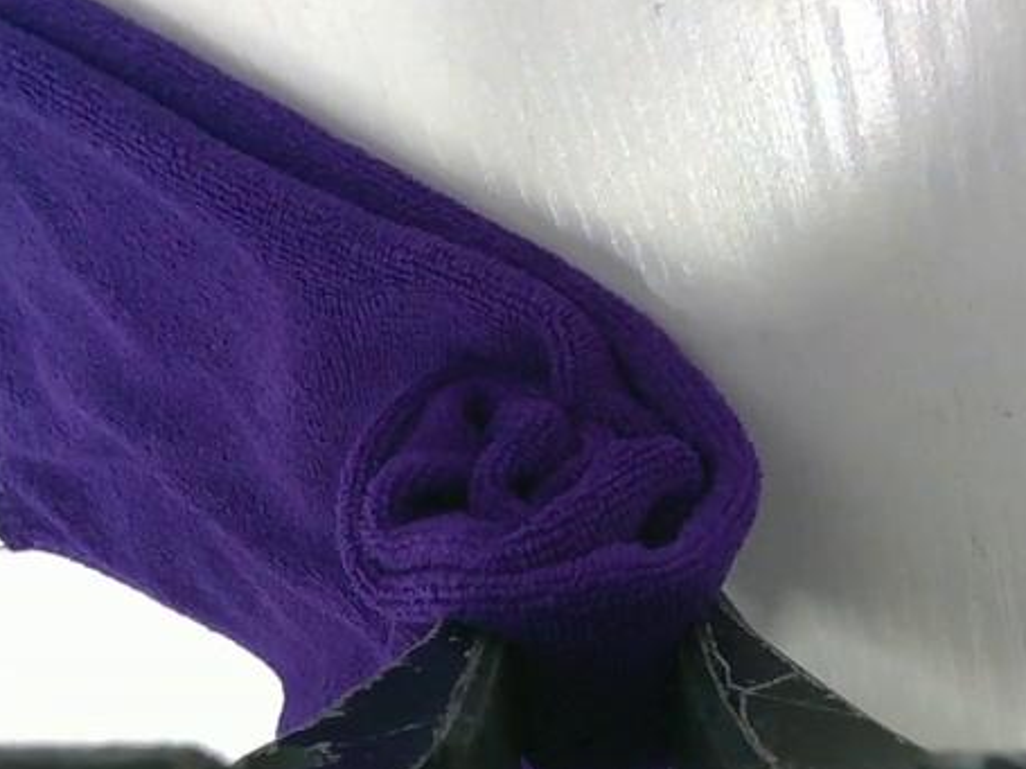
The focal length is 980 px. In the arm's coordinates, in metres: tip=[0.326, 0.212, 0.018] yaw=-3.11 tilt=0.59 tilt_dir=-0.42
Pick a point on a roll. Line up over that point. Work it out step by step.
Roll: at (546, 483)
Where the gripper would land: (638, 525)
Offset right in the image ≈ -0.003 m
Offset up in the image ≈ 0.021 m
Image right, in the arm's axes = (cos(yaw), sin(yaw)) = (cos(-3.11), sin(-3.11)) = (-1.000, -0.032)
Image up, in the arm's axes = (-sin(yaw), cos(yaw)) = (0.032, -1.000)
Move = offset right × image right + offset up × image up = -0.003 × (-1.000, -0.032) + 0.021 × (0.032, -1.000) = (0.004, -0.021) m
Goal = tip + move = (0.326, 0.212) + (0.004, -0.021) = (0.330, 0.191) m
Length of the move = √(0.004² + (-0.021)²) = 0.021 m
Already lined up (within 0.02 m)? 0.021 ≥ 0.02, so no
